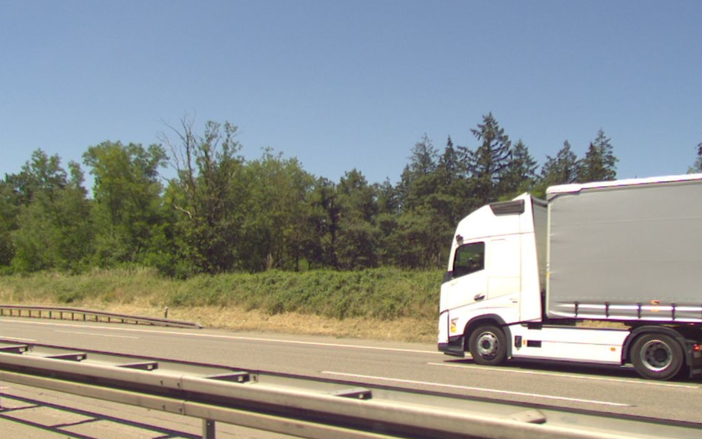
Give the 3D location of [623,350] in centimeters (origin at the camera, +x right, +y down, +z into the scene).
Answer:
(594, 278, 1568)

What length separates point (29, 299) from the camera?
51.0 metres

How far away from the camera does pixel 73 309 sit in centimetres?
4560

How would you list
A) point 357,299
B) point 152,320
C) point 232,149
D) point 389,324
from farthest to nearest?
point 232,149
point 152,320
point 357,299
point 389,324

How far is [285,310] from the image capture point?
111ft

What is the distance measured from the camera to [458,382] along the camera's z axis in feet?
41.5

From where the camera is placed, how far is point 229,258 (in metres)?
71.6

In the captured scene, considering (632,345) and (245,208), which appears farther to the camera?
(245,208)

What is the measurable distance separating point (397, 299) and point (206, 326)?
10135 millimetres

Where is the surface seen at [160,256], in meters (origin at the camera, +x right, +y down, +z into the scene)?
(-17.22, 3.22, 64.35)

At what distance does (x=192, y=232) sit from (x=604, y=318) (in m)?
54.8

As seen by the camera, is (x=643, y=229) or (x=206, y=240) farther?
(x=206, y=240)

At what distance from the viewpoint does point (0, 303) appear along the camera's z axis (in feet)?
175

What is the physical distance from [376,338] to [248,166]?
5380cm

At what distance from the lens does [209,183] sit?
67.1 m

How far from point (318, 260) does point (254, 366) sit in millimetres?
64654

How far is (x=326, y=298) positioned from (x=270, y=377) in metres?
20.4

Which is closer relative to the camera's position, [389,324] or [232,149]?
[389,324]

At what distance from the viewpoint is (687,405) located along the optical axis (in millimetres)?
10425

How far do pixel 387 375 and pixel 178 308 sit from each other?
92.4ft

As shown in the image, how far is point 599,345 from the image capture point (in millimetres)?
15095

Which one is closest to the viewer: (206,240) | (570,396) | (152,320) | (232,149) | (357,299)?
(570,396)

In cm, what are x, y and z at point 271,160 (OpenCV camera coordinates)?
(-784, -557, 7037)
